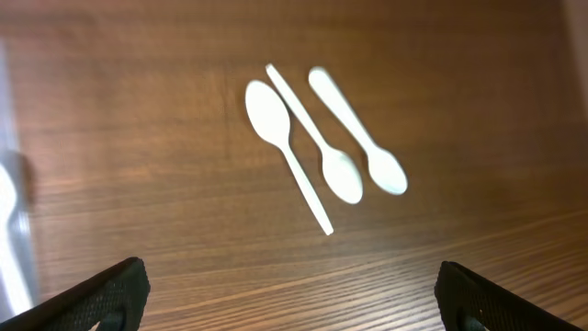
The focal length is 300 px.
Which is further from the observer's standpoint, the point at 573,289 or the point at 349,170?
the point at 573,289

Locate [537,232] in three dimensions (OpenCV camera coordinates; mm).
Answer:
(311, 85, 372)

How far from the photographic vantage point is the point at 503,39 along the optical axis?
1.268 feet

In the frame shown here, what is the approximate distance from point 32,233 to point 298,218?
23.0 cm

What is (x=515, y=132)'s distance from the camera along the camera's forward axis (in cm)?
37.7

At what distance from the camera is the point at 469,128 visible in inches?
14.20

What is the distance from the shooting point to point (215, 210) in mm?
283

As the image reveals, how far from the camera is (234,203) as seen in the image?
28.8cm

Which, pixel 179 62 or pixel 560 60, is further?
pixel 560 60

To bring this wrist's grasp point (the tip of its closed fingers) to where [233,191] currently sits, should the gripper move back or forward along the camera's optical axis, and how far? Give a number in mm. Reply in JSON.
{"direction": "forward", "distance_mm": 194}

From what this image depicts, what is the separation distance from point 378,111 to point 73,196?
0.308 m

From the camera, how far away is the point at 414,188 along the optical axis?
0.335 metres

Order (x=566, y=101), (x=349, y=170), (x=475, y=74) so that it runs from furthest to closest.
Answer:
(x=566, y=101) → (x=475, y=74) → (x=349, y=170)

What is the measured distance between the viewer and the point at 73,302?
2.53 inches

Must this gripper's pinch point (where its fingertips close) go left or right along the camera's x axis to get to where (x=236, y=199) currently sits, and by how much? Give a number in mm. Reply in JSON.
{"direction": "left", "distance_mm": 52}

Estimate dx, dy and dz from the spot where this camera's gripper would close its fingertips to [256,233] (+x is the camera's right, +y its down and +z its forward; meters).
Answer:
(-0.033, 0.033, 0.195)

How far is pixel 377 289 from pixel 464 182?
0.537 feet

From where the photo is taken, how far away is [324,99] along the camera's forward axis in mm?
311

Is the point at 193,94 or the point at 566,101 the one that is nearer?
the point at 193,94

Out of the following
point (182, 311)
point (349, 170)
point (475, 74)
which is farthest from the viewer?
point (475, 74)

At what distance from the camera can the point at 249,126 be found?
11.70 inches

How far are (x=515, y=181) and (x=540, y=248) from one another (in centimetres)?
9.1

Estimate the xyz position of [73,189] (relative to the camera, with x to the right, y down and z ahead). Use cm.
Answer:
(-18.9, 2.2, 25.6)

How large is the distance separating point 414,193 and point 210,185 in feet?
0.728

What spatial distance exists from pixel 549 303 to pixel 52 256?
54.5cm

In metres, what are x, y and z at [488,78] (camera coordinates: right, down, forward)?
(0.250, -0.109, 0.374)

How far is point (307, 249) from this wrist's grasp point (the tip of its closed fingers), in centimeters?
21.3
